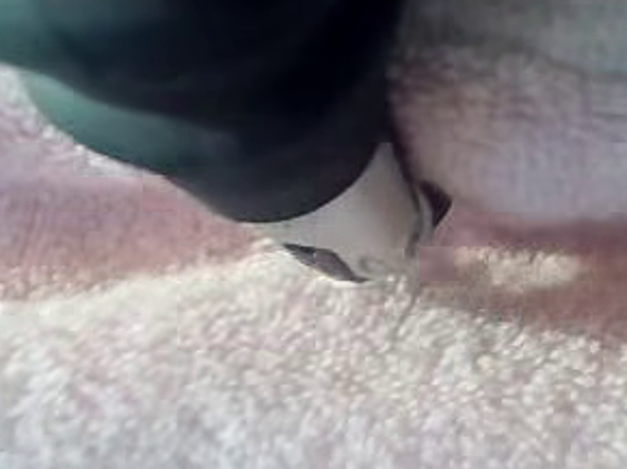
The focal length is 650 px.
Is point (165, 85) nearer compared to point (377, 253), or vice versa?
point (165, 85)

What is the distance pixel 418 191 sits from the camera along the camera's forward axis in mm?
90

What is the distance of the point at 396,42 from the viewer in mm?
75

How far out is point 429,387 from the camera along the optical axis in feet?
0.343

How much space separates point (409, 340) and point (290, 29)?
6.1cm

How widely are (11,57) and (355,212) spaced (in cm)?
4.4

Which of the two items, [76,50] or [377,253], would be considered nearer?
[76,50]

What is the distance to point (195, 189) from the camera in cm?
7.8

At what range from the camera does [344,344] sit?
0.106 metres

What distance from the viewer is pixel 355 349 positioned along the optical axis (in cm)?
10.6

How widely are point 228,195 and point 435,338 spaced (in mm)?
43

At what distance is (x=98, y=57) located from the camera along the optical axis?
0.055m

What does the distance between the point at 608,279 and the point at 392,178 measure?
0.041 metres

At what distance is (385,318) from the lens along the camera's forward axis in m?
0.104

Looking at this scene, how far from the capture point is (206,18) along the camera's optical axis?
0.052 m

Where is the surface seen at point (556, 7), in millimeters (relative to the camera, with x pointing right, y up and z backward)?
(34, 32, -86)

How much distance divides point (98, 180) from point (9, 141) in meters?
0.016

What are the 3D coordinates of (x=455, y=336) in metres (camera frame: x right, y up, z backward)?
(0.022, -0.016, -0.102)

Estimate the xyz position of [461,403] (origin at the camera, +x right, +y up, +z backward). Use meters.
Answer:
(0.024, -0.027, -0.104)
